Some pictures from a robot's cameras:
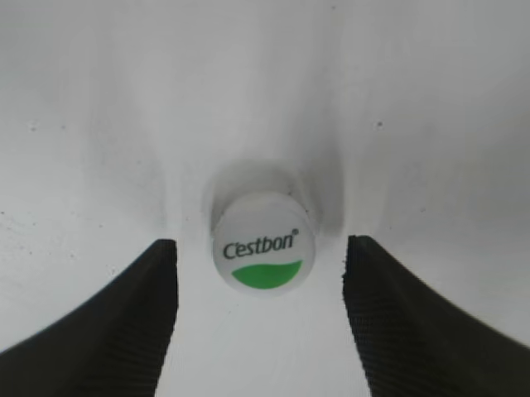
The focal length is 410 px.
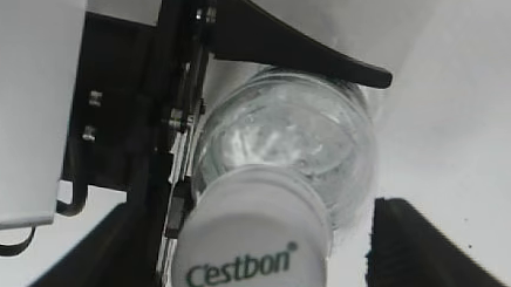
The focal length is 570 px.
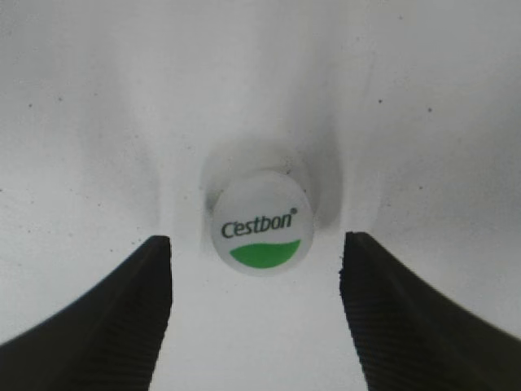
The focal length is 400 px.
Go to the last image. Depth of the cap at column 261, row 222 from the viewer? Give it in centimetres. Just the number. 11.4
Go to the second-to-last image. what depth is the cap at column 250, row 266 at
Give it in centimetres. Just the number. 11.5
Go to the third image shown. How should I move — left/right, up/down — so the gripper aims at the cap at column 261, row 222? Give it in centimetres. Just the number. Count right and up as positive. +0.1, +1.5
